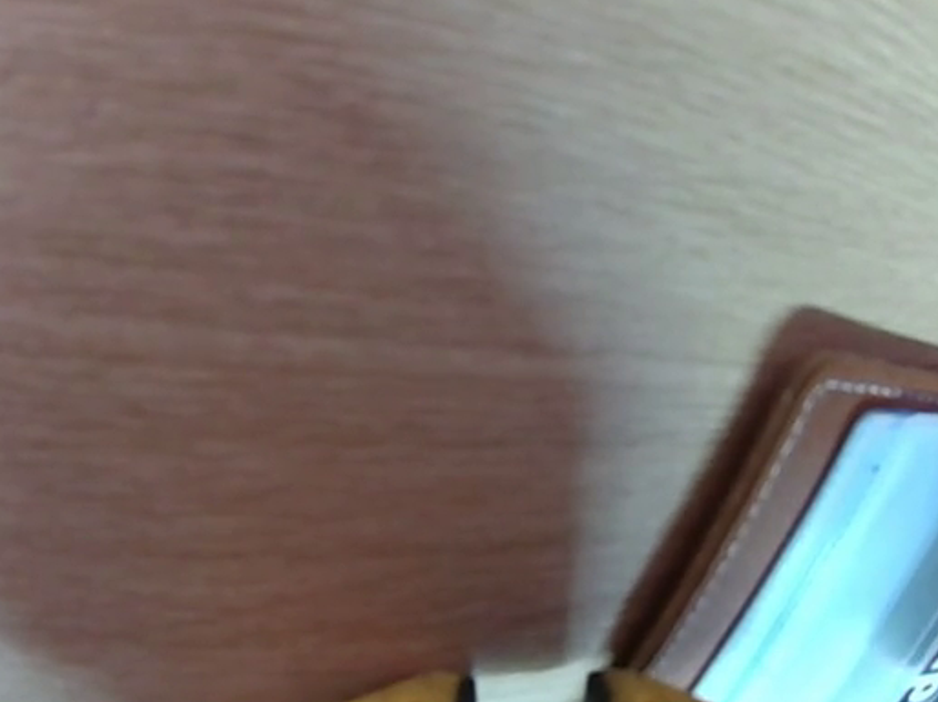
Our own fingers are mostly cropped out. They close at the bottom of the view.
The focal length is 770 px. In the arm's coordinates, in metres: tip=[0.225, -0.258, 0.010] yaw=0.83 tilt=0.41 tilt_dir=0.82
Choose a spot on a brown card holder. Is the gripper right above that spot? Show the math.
Brown card holder: at (694, 604)
Spot straight below the gripper: (520, 675)
Error right in the picture ≈ 0.020 m
Error up in the picture ≈ 0.012 m
Picture right, in the arm's axes = (cos(yaw), sin(yaw)) = (cos(0.83), sin(0.83)) = (0.675, 0.738)
Picture up, in the arm's axes = (-sin(yaw), cos(yaw)) = (-0.738, 0.675)
Move = error right × picture right + error up × picture up = 0.020 × (0.675, 0.738) + 0.012 × (-0.738, 0.675) = (0.005, 0.023) m
New position = tip + move = (0.225, -0.258) + (0.005, 0.023) = (0.230, -0.235) m
Distance to move = √(0.005² + 0.023²) = 0.024 m
Lined up (within 0.02 m)? 0.024 ≥ 0.02, so no
